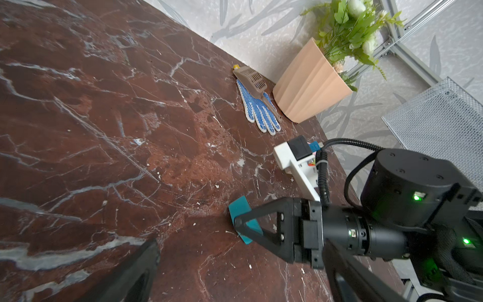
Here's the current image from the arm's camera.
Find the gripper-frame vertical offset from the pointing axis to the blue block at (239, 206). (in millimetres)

down by 94

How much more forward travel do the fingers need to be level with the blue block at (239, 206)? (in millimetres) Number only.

127

